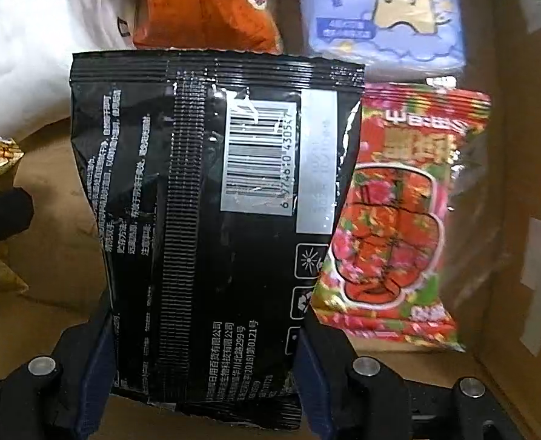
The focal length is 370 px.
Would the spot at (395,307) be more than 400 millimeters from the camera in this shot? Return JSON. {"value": false}
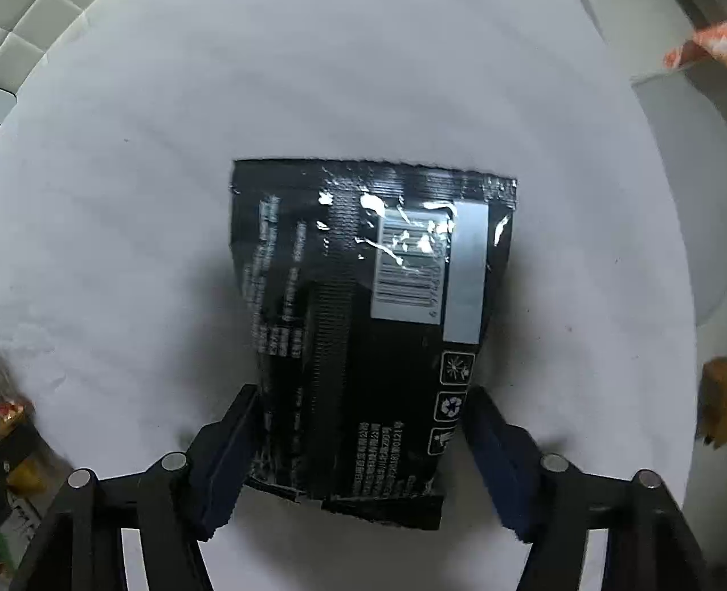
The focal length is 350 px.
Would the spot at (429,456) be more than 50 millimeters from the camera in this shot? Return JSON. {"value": true}
